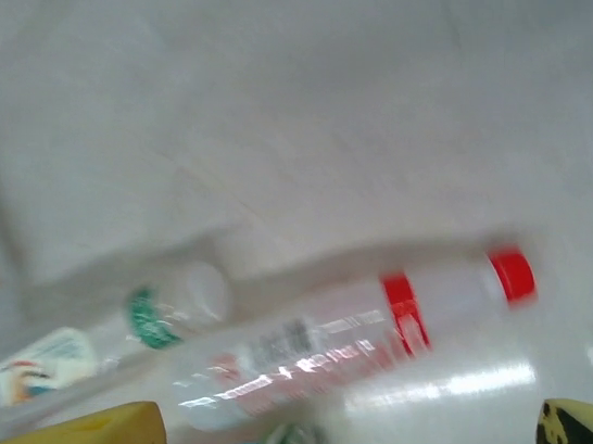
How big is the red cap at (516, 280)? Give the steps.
True span: about 2.7 cm
Endpoints: (504, 249), (524, 297)
Span in pixels = sqrt((524 - 504)^2 + (297 - 249)^2) = 52 px
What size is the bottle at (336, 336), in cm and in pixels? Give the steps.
True span: about 20.5 cm
Endpoints: (174, 397), (529, 265)
Span in pixels = sqrt((529 - 174)^2 + (397 - 265)^2) = 379 px
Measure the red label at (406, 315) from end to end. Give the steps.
True span: about 4.2 cm
Endpoints: (394, 275), (418, 351)
Span in pixels = sqrt((418 - 394)^2 + (351 - 275)^2) = 80 px
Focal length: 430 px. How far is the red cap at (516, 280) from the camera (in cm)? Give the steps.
Depth = focal length * true span / span in pixels = 430 * 2.7 / 52 = 22.3 cm
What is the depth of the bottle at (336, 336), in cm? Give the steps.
Depth = focal length * true span / span in pixels = 430 * 20.5 / 379 = 23.3 cm
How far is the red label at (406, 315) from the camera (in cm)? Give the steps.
Depth = focal length * true span / span in pixels = 430 * 4.2 / 80 = 22.6 cm
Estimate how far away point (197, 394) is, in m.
0.233
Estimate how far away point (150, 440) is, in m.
0.088
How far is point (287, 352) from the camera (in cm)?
22.4
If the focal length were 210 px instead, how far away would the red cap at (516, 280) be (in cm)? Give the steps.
Depth = focal length * true span / span in pixels = 210 * 2.7 / 52 = 10.9 cm
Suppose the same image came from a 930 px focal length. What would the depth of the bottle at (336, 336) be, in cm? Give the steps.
Depth = focal length * true span / span in pixels = 930 * 20.5 / 379 = 50.3 cm
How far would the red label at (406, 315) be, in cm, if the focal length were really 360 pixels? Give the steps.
Depth = focal length * true span / span in pixels = 360 * 4.2 / 80 = 18.9 cm
